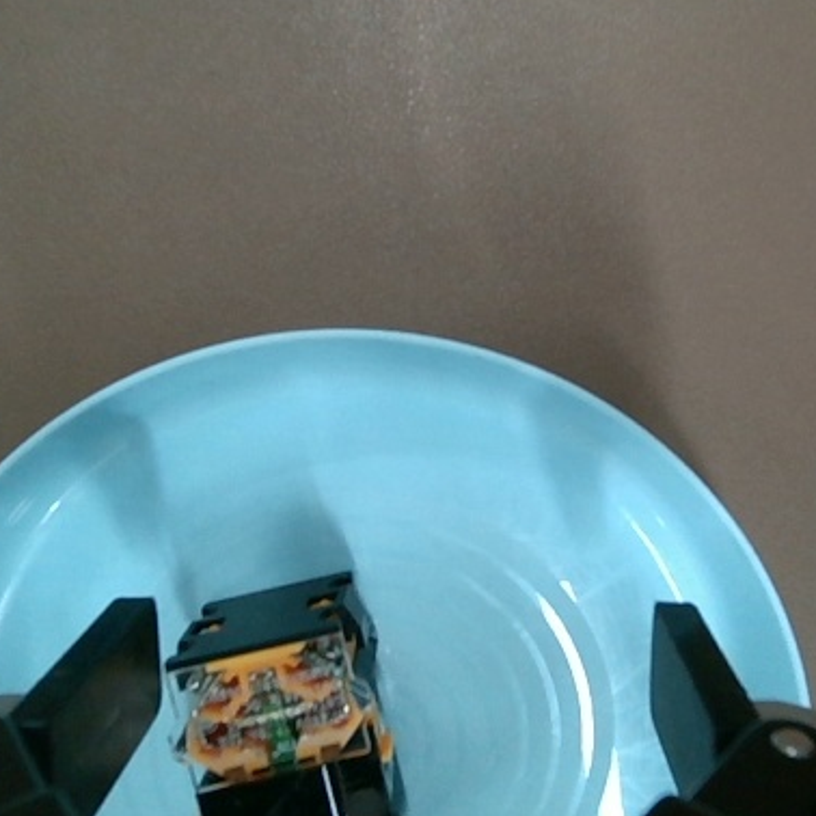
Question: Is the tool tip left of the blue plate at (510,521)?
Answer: yes

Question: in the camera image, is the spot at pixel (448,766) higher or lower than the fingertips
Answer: lower

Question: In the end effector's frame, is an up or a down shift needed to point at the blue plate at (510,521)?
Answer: up

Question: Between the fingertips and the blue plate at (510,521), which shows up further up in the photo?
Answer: the blue plate at (510,521)

